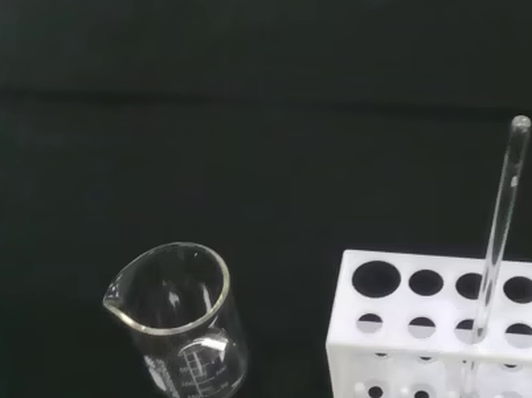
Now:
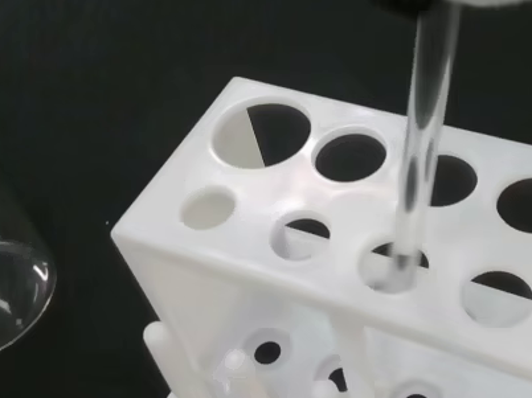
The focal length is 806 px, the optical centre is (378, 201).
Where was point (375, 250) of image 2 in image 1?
[457, 327]
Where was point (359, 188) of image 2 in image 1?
[438, 297]
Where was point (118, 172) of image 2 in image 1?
[235, 308]
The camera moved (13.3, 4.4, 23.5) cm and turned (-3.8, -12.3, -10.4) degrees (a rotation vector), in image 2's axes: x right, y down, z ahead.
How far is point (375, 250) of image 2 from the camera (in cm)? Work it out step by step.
Same point in image 1: (457, 327)
Lens distortion: small
With the camera's turn undone = (457, 327) rotated by (3.8, 12.3, 10.4) degrees = (615, 306)
Shift in x = 615 - 375 = 240 px
Pixels from centre = 615 - 378 = 237 px
Depth = (focal length * move right - pixels from centre * move ahead) / shift = (806 * 13.3 - 237 * 23.5) / 240 = (10719.8 - 5569.5) / 240 = 5150.3 / 240 = 21.5 cm
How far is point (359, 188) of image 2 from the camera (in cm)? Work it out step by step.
Same point in image 1: (438, 297)
Lens distortion: small
With the camera's turn undone = (438, 297) rotated by (3.8, 12.3, 10.4) degrees = (601, 271)
Shift in x = 601 - 359 = 242 px
Pixels from centre = 601 - 378 = 223 px
Depth = (focal length * move right - pixels from centre * move ahead) / shift = (806 * 13.3 - 223 * 23.5) / 242 = (10719.8 - 5240.5) / 242 = 5479.3 / 242 = 22.6 cm
